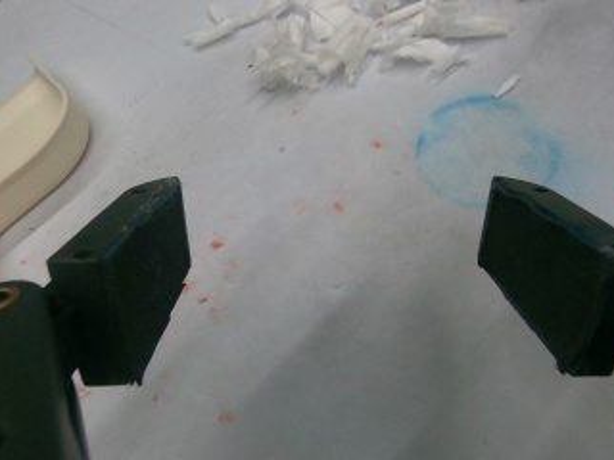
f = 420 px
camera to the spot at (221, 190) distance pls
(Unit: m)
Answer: 0.163 metres
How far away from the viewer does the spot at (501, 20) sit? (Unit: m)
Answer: 0.168 metres
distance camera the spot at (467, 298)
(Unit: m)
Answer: 0.117 metres
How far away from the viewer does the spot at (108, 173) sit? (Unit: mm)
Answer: 188 millimetres
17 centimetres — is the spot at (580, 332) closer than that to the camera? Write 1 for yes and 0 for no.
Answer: 1
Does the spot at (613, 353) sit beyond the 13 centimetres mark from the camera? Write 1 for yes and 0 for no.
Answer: 0
